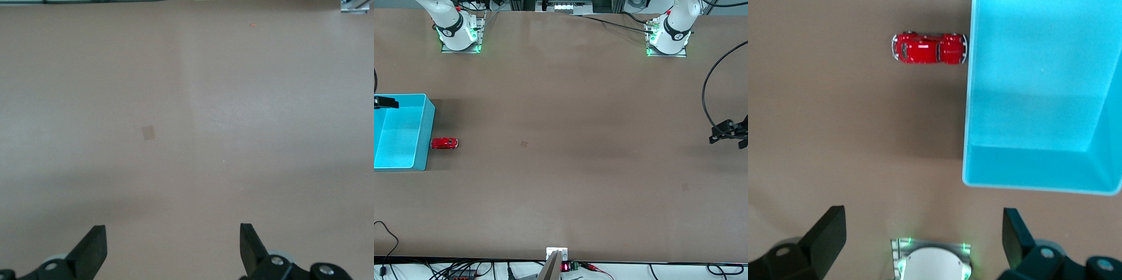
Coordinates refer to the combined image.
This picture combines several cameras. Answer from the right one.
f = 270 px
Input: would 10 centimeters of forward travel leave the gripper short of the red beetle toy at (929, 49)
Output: Yes.
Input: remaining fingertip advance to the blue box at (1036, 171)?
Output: 27.4 centimeters.
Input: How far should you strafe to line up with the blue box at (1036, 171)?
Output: Right by 16.7 centimeters.
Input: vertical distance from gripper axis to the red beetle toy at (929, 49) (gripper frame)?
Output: Up by 13.2 centimeters.
